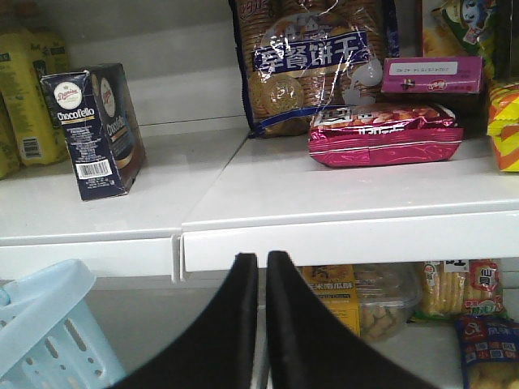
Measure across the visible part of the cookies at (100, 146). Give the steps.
Actual span ≈ 12.2 cm
Edges: (80, 68), (113, 196)
Span in the image = √((113 − 80)² + (196 − 68)²) = 132 px
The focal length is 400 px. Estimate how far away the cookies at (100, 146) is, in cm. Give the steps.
Depth = focal length × actual span ÷ span in the image = 400 × 12.2 ÷ 132 = 37.0 cm
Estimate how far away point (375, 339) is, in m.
0.56
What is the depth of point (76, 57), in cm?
63.1
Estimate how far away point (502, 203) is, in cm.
25.3
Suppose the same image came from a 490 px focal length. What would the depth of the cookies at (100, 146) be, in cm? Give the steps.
Depth = focal length × actual span ÷ span in the image = 490 × 12.2 ÷ 132 = 45.3 cm
